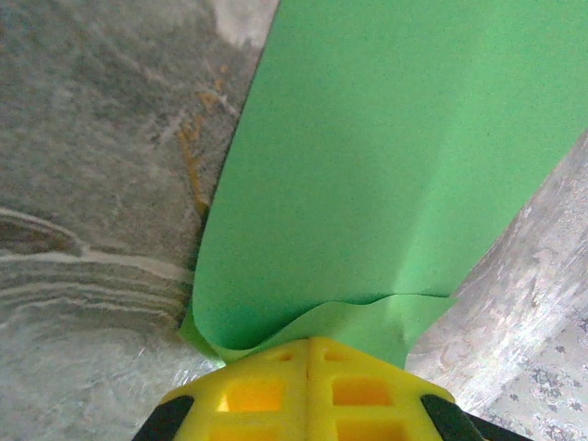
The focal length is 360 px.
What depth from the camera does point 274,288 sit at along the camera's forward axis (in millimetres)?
72

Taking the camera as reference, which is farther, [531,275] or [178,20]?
[531,275]

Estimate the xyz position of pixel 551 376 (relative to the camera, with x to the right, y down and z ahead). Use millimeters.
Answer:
(422, 256, 583)

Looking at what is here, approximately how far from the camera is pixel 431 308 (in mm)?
126

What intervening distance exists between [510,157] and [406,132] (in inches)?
1.96

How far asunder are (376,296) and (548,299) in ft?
0.863

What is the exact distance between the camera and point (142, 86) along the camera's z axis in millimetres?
38

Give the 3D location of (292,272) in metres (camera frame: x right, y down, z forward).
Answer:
(0.000, 0.010, 0.073)

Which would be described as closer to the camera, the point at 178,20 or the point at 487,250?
the point at 178,20

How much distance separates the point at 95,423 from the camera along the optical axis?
6.5cm

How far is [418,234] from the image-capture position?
9.4 centimetres

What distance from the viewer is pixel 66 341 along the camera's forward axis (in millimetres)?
51

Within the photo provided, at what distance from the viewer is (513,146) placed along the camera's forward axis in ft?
0.319

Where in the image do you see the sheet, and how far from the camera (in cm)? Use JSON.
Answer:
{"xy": [369, 165], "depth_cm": 6.8}

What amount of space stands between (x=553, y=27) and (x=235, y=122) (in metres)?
0.075

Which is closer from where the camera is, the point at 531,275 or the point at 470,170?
the point at 470,170

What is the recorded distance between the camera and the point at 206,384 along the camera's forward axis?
0.218ft

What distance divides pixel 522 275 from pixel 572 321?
0.539 m
